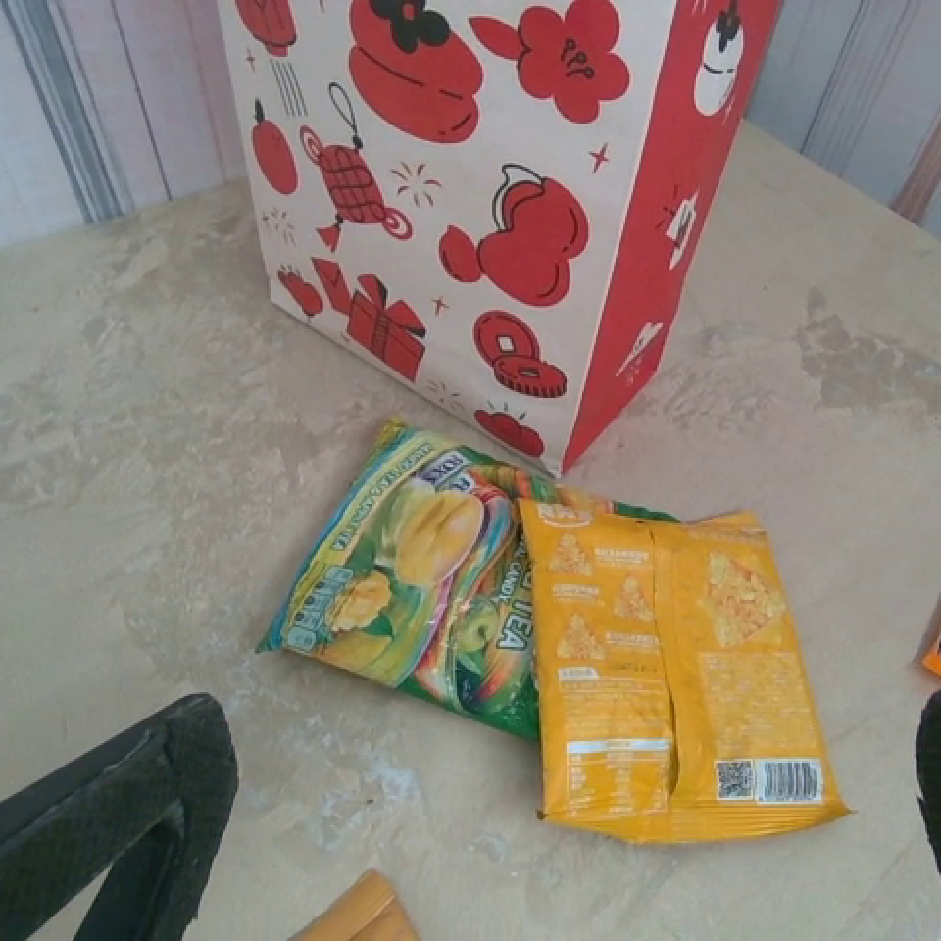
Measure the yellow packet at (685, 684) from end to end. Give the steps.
Actual span: about 13.0 cm
Edge pixels: (674, 523), (696, 840)
Span in the image = sqrt((696 - 674)^2 + (840 - 523)^2) = 318 px
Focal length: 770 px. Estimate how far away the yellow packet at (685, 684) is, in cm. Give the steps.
Distance from the camera = focal length * actual span / span in the image = 770 * 13.0 / 318 = 31.5 cm
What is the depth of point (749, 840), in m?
0.303
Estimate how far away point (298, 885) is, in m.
0.271
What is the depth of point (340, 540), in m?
0.336
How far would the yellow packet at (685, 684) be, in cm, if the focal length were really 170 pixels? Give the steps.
Distance from the camera = focal length * actual span / span in the image = 170 * 13.0 / 318 = 6.9 cm
